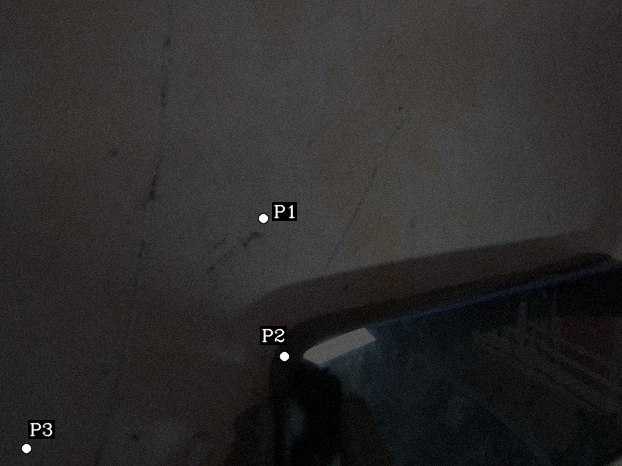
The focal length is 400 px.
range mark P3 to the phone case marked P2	0.054 m.
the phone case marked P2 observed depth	0.098 m.
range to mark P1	0.100 m.
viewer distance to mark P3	0.081 m.
